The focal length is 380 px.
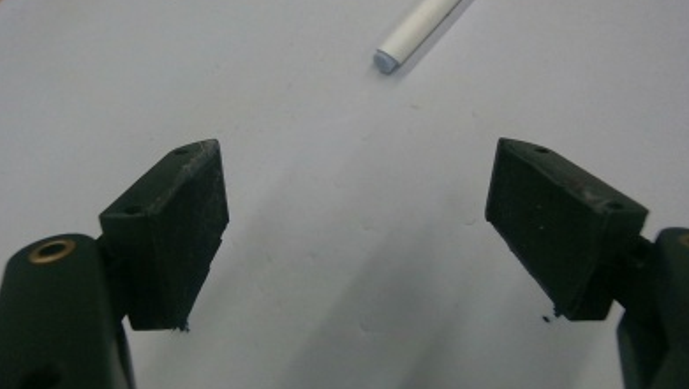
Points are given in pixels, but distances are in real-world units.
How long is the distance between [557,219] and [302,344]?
0.091 meters

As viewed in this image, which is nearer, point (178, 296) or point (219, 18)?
point (178, 296)

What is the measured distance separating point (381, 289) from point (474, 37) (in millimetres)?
123

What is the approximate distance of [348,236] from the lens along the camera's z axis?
14.7 centimetres

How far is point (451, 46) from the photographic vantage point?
6.97 inches

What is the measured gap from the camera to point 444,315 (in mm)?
128

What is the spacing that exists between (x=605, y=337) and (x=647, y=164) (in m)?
0.064

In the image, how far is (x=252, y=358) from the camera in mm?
135

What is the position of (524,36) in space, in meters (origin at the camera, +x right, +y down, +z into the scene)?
(0.080, -0.071, 0.171)

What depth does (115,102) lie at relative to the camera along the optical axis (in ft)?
0.690

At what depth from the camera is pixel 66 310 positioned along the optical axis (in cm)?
5.7

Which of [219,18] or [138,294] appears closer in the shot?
[138,294]

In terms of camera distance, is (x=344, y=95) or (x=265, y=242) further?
(x=344, y=95)

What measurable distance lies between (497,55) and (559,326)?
0.375 feet

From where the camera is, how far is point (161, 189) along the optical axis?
0.260 feet

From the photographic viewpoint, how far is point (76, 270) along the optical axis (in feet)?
0.215

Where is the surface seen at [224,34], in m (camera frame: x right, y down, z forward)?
(-0.069, -0.092, 0.216)
